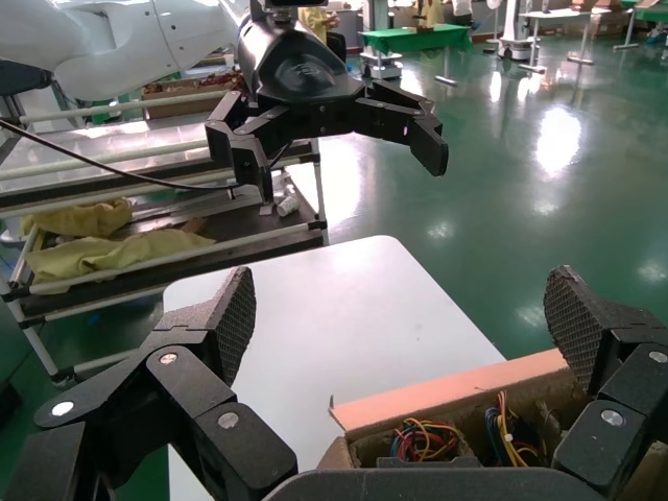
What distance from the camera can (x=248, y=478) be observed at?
71mm

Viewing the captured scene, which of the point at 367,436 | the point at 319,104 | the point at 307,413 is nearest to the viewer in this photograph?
the point at 319,104

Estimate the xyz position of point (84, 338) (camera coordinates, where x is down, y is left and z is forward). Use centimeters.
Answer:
(36.2, 101.9, 193.2)

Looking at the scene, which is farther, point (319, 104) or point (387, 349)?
point (387, 349)

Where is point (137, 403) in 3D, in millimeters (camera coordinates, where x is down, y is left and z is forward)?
(32, 41, 97)

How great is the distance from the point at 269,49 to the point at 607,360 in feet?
0.941

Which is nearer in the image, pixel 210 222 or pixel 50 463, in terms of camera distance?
pixel 50 463

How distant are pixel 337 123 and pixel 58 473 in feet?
0.938

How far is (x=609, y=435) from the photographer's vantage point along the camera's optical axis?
72 mm

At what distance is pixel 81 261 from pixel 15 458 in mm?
696

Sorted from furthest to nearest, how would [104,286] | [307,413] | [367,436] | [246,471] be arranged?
[104,286] → [307,413] → [367,436] → [246,471]

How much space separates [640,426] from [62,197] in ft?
5.053

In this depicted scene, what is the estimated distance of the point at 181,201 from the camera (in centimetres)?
191.0

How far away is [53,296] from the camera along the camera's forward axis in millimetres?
1540

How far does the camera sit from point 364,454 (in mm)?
391

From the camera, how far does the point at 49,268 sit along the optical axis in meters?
1.503

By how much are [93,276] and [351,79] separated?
4.758 ft

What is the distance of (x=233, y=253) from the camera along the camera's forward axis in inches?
66.19

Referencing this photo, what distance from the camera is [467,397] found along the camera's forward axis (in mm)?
404

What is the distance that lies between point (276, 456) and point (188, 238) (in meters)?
1.649

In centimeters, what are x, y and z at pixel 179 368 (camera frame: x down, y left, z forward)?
(2.5, 3.3, 9.9)

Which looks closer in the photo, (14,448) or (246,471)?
(246,471)

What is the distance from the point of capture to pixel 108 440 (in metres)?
0.093
